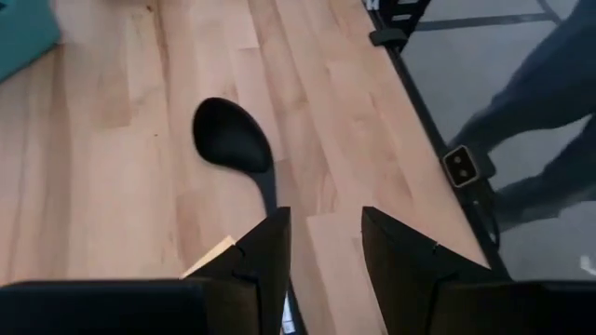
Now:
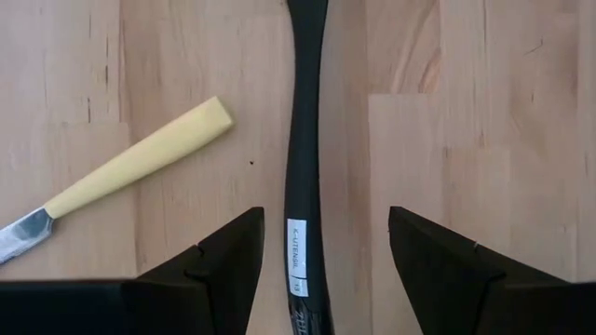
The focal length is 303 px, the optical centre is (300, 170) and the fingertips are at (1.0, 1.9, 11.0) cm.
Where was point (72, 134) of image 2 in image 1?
[153, 271]
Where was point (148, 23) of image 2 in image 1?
[191, 207]
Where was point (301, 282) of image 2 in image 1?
[289, 324]
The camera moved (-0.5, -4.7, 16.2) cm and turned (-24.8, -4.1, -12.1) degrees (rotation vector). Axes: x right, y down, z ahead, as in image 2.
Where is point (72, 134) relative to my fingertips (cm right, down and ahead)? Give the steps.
Same point in image 1: (153, 271)
Lens distortion: small
Corrected for the turn = (153, 271) rotated by (24.8, 4.1, 12.1) degrees = (179, 107)
Shift in x = 179 - 72 = 107 px
Pixels from centre = 179 - 300 = -121 px
Depth = (focal length * move right - pixels from centre * move ahead) / shift = (303 * (-0.5) - (-121) * 16.2) / 107 = (-151.5 - (-1960.2)) / 107 = 1808.7 / 107 = 16.9 cm
Right of the camera ~ -12.9 cm
Down from the camera ~ -2.0 cm
From the fingertips = (right, down, depth) - fingertips = (-12.9, -2.0, 16.9) - (1.0, 1.9, 11.0) = (-13.9, -3.9, 5.9) cm
Between the fingers? no
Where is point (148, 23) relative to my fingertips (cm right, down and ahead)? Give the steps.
Same point in image 1: (191, 207)
Lens distortion: small
Corrected for the turn = (191, 207) rotated by (24.8, 4.1, 12.1) degrees = (218, 51)
Shift in x = 218 - 148 = 70 px
Pixels from centre = 218 - 300 = -82 px
Depth = (focal length * move right - pixels from centre * move ahead) / shift = (303 * (-0.5) - (-82) * 16.2) / 70 = (-151.5 - (-1328.4)) / 70 = 1176.9 / 70 = 16.8 cm
Right of the camera ~ -8.5 cm
Down from the camera ~ -8.3 cm
From the fingertips = (right, down, depth) - fingertips = (-8.5, -8.3, 16.8) - (1.0, 1.9, 11.0) = (-9.5, -10.2, 5.8) cm
Between the fingers? no
